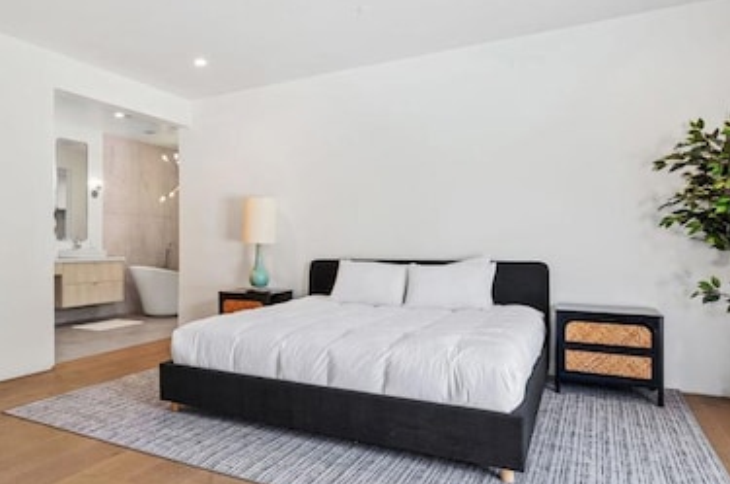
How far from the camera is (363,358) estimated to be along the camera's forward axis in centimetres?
264

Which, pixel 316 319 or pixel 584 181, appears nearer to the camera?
pixel 316 319

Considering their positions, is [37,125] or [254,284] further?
[254,284]

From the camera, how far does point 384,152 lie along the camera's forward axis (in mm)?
4803

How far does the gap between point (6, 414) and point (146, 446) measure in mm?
1108

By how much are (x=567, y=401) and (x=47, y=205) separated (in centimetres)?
410

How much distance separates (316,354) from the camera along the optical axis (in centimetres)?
272

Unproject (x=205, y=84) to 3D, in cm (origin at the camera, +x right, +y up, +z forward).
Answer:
(-163, 158, 505)

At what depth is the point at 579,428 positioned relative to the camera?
10.4 feet

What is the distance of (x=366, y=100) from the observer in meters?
4.87

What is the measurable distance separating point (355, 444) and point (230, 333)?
913 millimetres

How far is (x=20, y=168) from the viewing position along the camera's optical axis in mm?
3658

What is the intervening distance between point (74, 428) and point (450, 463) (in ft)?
6.56

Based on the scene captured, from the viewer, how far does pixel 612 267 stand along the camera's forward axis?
420 cm

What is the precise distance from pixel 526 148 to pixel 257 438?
119 inches

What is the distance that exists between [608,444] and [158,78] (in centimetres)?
452

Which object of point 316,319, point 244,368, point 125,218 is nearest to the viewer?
point 244,368

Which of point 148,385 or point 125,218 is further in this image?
point 125,218

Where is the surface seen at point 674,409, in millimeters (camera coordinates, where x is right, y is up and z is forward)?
(1850, -1044, 3662)

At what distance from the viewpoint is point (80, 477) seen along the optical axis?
212 cm

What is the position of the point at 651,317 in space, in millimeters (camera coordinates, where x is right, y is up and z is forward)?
(1729, -483, 3690)

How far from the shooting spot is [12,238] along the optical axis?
3.60m

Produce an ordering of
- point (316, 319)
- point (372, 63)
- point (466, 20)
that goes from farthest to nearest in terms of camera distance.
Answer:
point (372, 63) > point (466, 20) > point (316, 319)
